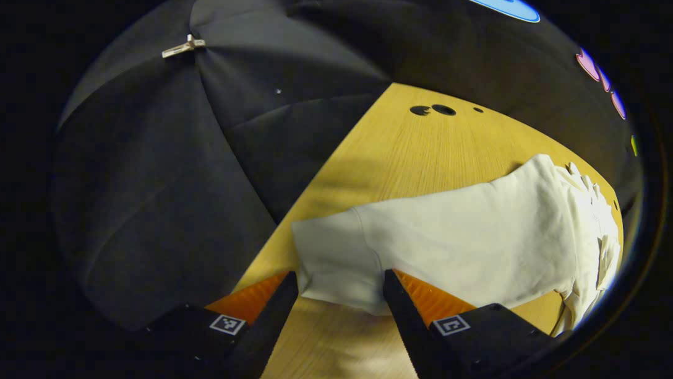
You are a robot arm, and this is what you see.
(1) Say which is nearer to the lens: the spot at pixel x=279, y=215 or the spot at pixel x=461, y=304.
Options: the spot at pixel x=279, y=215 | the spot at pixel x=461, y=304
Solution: the spot at pixel x=461, y=304
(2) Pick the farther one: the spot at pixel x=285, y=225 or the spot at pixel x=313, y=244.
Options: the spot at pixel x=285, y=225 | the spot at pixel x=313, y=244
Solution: the spot at pixel x=285, y=225
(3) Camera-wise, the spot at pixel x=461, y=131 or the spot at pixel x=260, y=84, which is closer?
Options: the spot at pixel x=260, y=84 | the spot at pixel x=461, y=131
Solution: the spot at pixel x=461, y=131
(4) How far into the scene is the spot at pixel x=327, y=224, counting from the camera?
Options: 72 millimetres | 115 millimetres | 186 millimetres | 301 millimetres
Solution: 186 millimetres
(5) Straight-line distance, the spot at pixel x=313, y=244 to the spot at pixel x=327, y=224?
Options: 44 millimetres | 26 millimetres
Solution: 26 millimetres
